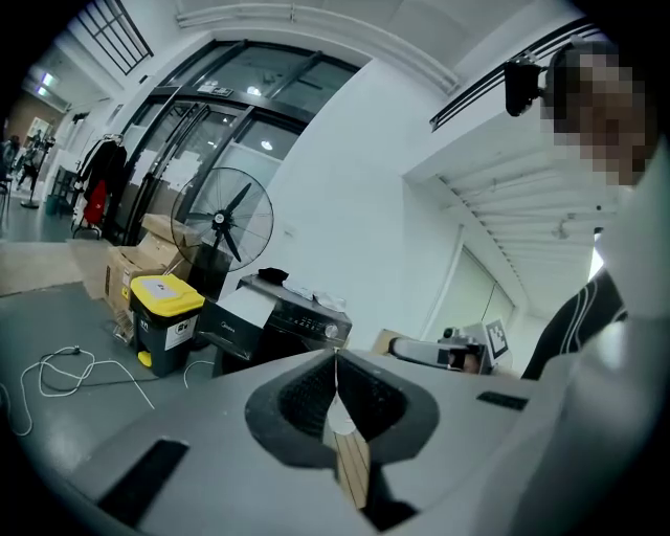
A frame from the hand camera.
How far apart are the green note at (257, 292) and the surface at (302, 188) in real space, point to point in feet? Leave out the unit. Can't see any green note.
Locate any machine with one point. (298, 318)
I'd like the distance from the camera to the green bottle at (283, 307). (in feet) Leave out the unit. Green bottle not found.
